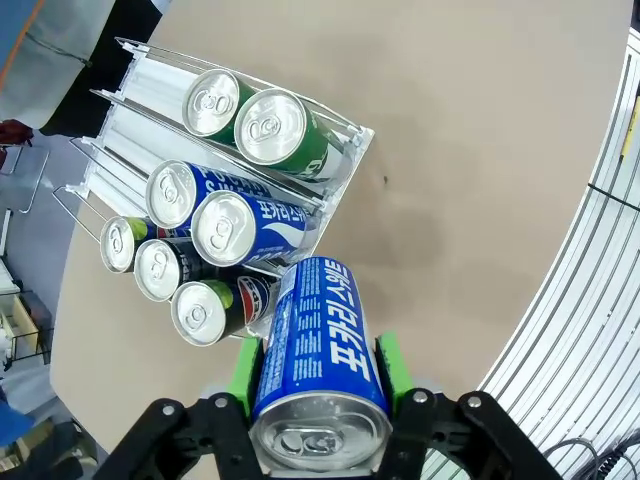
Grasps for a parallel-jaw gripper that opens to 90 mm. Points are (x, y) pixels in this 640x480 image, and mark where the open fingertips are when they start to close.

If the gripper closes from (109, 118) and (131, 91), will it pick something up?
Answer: Yes

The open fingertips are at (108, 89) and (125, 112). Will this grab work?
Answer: Yes

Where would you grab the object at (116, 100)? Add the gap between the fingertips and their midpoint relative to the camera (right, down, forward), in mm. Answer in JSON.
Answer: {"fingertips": [[107, 112], [126, 86]], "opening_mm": 50, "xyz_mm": [-299, -210, 439]}

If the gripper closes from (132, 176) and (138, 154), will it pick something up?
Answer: No

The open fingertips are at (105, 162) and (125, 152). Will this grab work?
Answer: No

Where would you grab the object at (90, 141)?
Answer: [[110, 165], [114, 145]]

